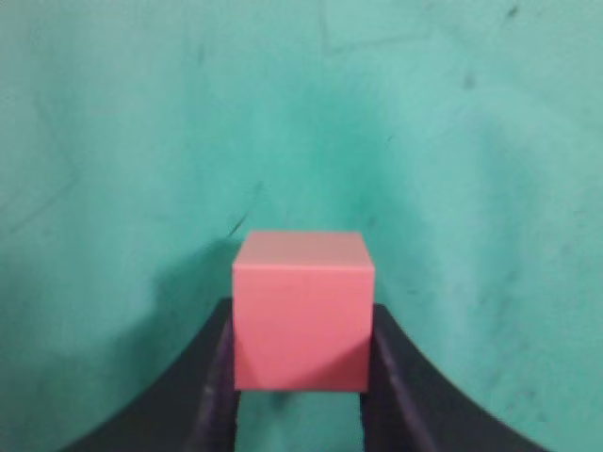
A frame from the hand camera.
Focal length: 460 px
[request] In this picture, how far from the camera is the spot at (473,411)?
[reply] about 2.9 inches
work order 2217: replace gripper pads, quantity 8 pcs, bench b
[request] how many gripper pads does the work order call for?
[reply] it calls for 8 pcs.
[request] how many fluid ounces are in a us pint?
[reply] there are 16 fluid ounces in a us pint.
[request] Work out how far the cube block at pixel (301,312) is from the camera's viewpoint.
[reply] about 4.2 inches
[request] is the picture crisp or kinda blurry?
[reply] a bit blurry
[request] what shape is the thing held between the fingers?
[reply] it looks like a cube with flat sides.
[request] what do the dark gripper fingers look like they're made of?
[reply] they look like dark plastic or rubber, though it's hard to be sure.
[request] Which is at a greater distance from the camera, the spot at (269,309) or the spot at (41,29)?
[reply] the spot at (41,29)
